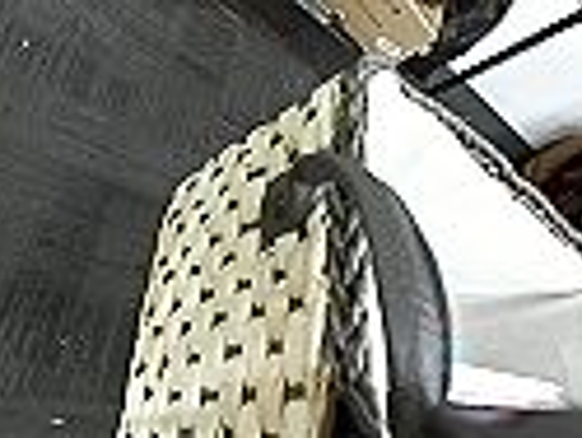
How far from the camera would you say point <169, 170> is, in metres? 0.799 m.
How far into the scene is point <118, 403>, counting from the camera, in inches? 25.3 in.
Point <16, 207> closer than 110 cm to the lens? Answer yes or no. Yes.
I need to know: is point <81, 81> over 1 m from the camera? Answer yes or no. No.
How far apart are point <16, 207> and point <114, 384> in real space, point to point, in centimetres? 30.8 cm.
